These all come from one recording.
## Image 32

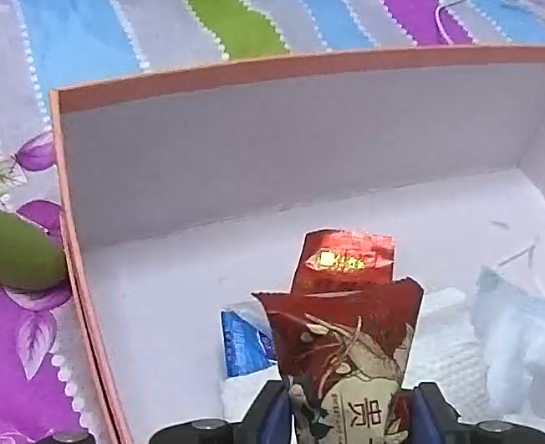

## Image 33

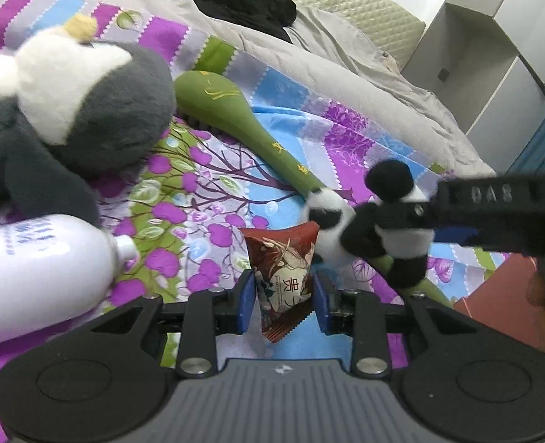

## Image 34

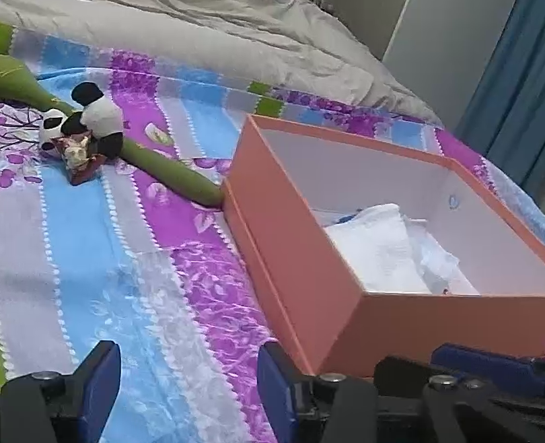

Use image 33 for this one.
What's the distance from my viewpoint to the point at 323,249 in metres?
Approximately 0.207 m
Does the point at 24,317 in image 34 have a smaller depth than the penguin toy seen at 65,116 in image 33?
No
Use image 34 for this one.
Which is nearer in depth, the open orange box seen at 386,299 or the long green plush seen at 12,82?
The open orange box
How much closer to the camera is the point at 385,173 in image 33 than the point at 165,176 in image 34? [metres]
0.422 m
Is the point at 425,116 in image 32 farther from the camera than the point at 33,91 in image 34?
No
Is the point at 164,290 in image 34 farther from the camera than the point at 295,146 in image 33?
Yes
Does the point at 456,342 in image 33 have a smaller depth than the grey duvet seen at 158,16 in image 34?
Yes
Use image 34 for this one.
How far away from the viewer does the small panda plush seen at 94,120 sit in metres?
Approximately 0.584 m
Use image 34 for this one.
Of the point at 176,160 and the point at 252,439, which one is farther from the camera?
The point at 176,160
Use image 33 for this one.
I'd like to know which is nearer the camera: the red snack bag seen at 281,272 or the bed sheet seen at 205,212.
The red snack bag
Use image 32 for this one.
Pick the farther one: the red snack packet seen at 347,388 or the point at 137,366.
The point at 137,366
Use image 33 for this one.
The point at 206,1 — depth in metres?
Approximately 0.630 m
